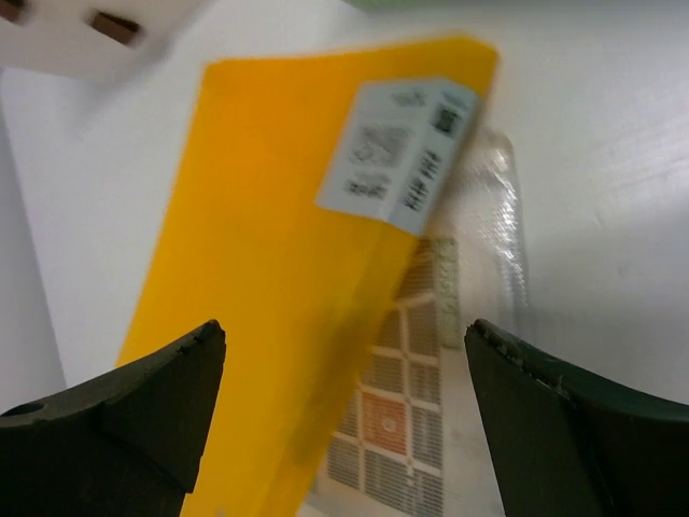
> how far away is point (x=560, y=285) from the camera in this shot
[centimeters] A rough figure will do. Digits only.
19
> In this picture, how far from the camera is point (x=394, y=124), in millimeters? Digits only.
214
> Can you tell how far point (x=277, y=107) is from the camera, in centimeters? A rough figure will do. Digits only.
29
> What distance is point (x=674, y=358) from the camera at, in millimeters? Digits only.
167
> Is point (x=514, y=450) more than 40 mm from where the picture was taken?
Yes
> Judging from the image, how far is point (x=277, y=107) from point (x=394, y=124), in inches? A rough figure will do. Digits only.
5
